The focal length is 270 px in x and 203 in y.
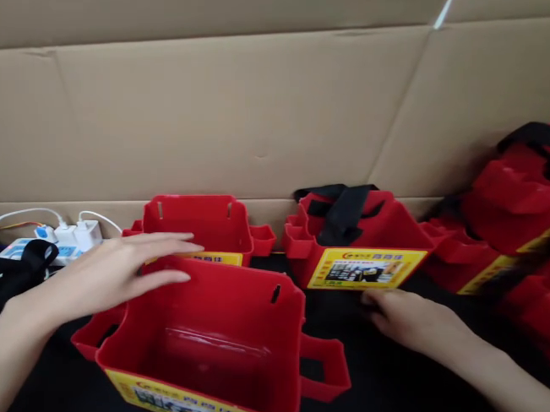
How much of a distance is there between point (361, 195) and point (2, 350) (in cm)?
45.2

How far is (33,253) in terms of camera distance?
332mm

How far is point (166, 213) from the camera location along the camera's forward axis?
38.6 cm

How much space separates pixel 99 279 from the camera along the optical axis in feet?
0.54

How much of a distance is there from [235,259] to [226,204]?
4.49 inches

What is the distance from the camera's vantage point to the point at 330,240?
1.367 feet

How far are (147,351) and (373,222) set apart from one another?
16.17 inches

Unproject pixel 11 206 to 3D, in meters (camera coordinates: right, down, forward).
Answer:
(-0.439, -0.003, 0.353)

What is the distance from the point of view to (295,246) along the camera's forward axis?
0.39 m

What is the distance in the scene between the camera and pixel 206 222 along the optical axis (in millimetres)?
408

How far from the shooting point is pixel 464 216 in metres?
0.47

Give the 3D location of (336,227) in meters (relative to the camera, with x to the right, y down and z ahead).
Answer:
(0.083, 0.041, 0.432)

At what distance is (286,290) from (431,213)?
1.145 feet

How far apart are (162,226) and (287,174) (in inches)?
8.55

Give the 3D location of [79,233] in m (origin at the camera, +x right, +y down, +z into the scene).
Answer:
(-0.312, 0.058, 0.371)

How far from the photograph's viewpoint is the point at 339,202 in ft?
1.43

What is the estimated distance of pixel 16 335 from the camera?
0.13 m
